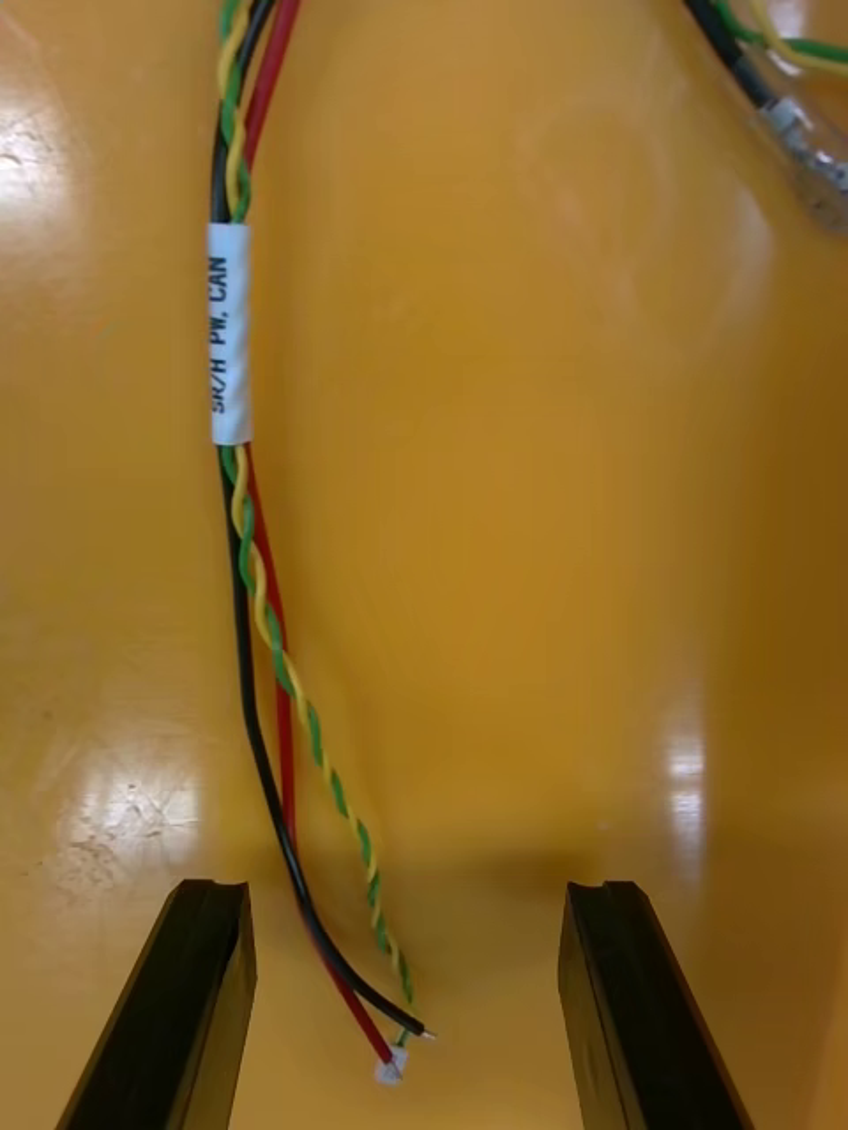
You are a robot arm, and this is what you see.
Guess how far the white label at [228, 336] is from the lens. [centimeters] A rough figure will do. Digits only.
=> 8
